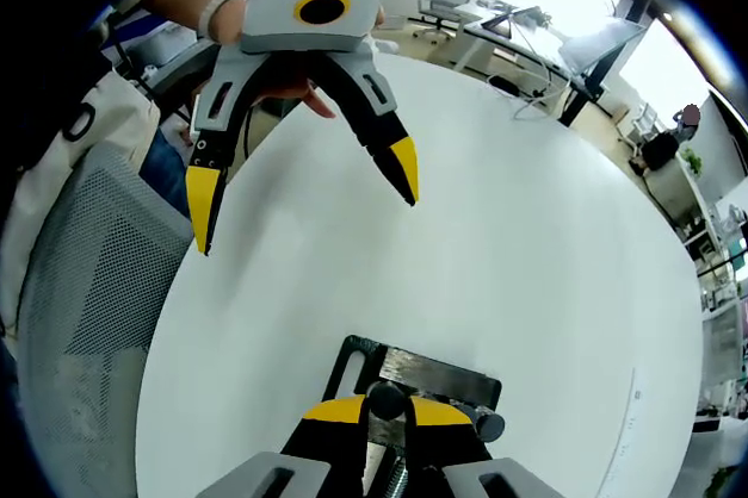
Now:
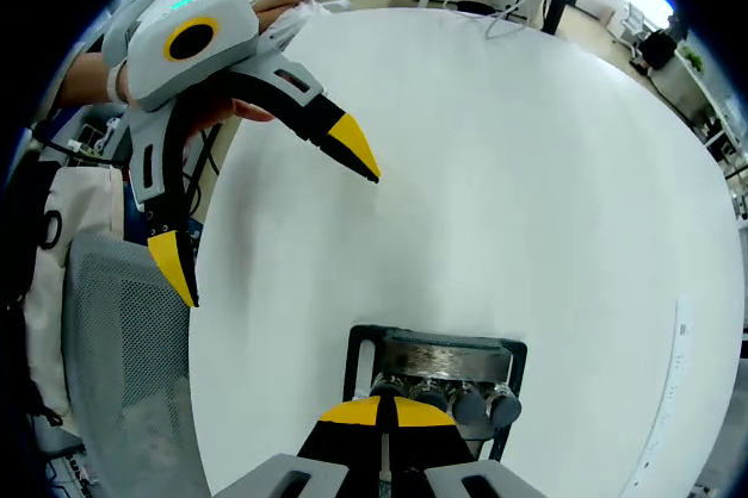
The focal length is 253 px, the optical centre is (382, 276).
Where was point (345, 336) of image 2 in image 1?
[337, 343]
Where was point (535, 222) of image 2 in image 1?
[522, 280]
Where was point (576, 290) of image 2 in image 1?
[547, 344]
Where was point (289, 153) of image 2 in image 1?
[326, 158]
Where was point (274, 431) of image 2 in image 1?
[231, 426]
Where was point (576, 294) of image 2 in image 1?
[547, 348]
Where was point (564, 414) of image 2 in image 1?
[524, 454]
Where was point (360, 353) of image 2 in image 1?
[349, 362]
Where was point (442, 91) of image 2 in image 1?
[467, 152]
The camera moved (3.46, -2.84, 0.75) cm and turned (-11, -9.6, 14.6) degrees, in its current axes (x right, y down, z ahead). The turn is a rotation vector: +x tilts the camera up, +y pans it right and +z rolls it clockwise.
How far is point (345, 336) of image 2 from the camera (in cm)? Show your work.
Same point in image 1: (337, 343)
Lens distortion: small
Corrected for the turn = (337, 343) rotated by (11, 9.6, -14.6) degrees = (392, 296)
Shift in x = 392 - 345 = 47 px
Pixels from centre = 392 - 382 = 10 px
Depth = (focal length · move right - pixels from centre · move ahead) / shift = (253 · 3.46 - 10 · 0.75) / 47 = (875.38 - 7.5) / 47 = 867.88 / 47 = 18.5 cm
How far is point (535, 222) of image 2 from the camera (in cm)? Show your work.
Same point in image 1: (522, 280)
Lens distortion: too large to triangulate
Estimated depth ≈ 18.3 cm
